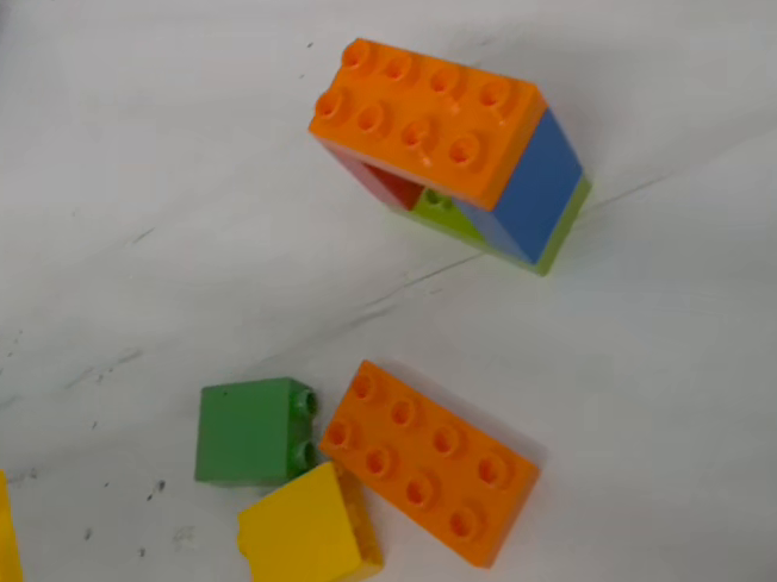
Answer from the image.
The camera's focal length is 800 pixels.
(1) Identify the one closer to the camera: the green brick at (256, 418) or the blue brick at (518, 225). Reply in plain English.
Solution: In this photo, of the green brick at (256, 418) and the blue brick at (518, 225), the one closer to the camera is the blue brick.
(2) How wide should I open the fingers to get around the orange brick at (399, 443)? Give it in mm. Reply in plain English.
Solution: To grasp the orange brick at (399, 443), the gripper must open about 30 mm.
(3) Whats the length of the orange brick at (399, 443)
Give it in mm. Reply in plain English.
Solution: At full length, the orange brick at (399, 443) measures close to 63 mm.
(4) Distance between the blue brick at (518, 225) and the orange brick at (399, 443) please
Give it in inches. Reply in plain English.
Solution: Taking depth into account, the blue brick at (518, 225) and the orange brick at (399, 443) are 2.8 in apart.
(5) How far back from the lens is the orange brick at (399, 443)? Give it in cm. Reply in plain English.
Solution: In this image, the depth of the orange brick at (399, 443) is roughly 24.6 cm.
